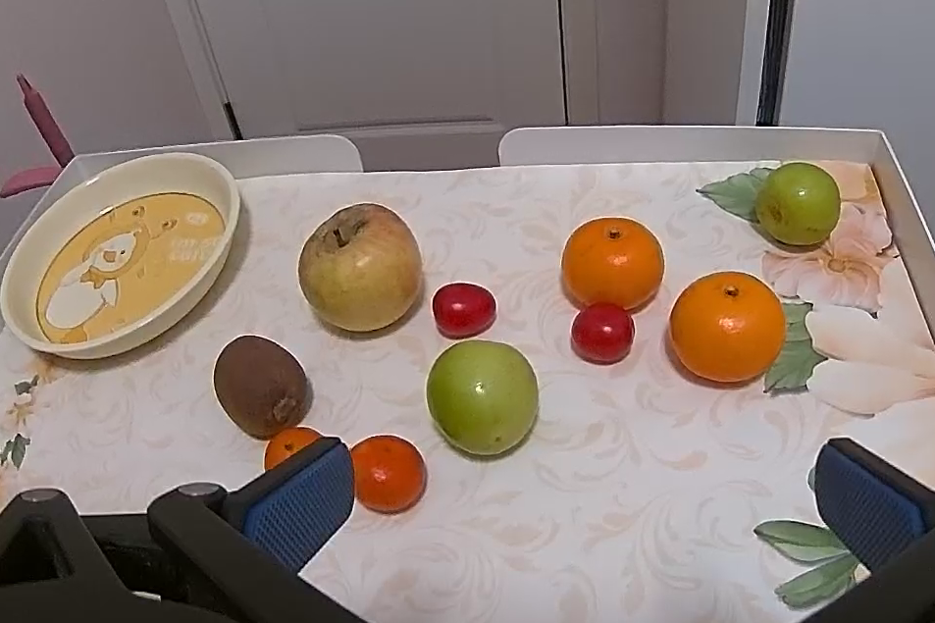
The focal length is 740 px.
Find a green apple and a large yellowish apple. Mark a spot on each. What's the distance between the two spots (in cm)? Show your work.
Green apple: pixel (481, 397), depth ≈ 33.7 cm
Large yellowish apple: pixel (361, 268), depth ≈ 38.5 cm
Difference across the image ≈ 9.4 cm
Depth difference = 38.5 - 33.7 = 4.8 cm
Total distance = sqrt(difference across the image^2 + depth difference^2) = sqrt(9.4^2 + 4.8^2) = 10.6 cm
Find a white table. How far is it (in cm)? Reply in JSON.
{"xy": [670, 503], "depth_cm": 33.9}
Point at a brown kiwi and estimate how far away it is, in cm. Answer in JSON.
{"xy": [260, 386], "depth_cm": 35.9}
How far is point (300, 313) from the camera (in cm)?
43.8
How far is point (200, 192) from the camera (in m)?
0.51
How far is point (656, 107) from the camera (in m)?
1.51
